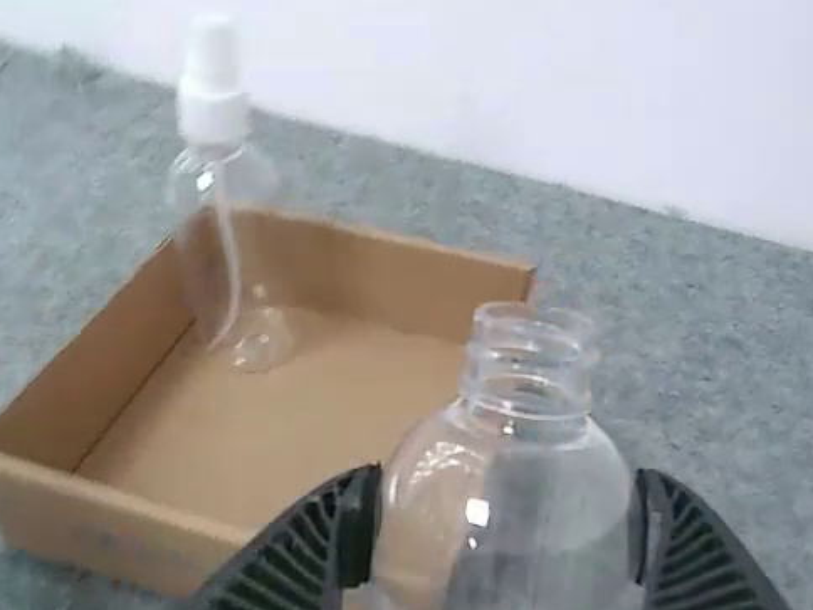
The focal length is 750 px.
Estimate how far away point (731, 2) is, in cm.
37.4
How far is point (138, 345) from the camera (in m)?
0.313
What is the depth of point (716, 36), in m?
0.386
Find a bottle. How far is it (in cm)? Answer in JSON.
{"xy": [224, 182], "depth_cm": 28.0}
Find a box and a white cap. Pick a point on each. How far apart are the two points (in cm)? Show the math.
Box: pixel (141, 459), depth ~ 29.8 cm
White cap: pixel (212, 99), depth ~ 25.8 cm
Gap across the image ~ 13.5 cm
Depth gap = 29.8 - 25.8 = 4.0 cm
Total distance = sqrt(gap across the image**2 + depth gap**2) = sqrt(13.5**2 + 4.0**2) = 14.1 cm
